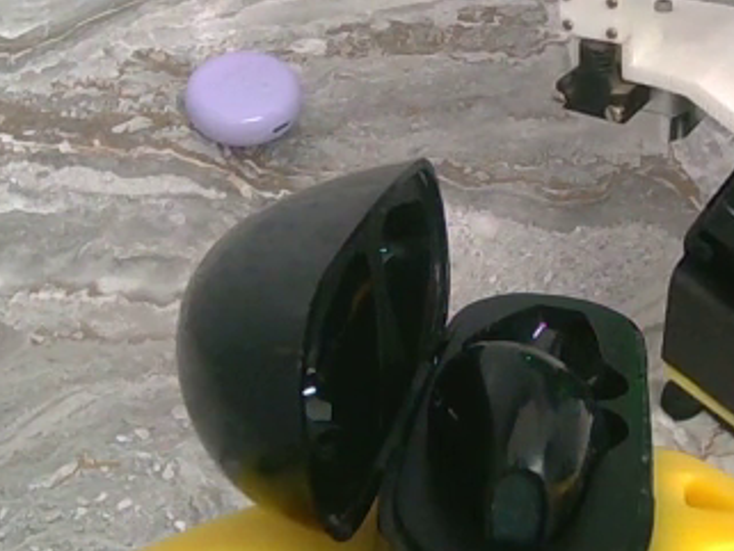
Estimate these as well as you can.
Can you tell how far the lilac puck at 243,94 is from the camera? I'd say 38.3 cm.
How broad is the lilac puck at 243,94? The lilac puck at 243,94: about 4.8 cm.
